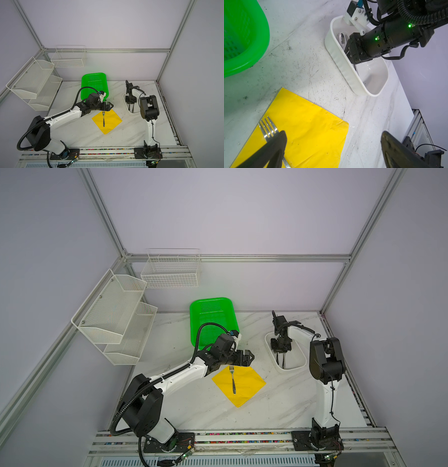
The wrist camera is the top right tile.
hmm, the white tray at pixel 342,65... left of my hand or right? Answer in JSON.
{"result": "right"}
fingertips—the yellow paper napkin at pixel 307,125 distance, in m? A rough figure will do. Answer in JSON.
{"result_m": 0.15}
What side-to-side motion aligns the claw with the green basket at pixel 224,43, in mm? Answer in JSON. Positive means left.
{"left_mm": 203}
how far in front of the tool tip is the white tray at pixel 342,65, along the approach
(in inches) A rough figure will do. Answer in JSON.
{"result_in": 8}
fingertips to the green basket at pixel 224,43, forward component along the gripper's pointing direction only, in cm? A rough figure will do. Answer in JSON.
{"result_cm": 13}
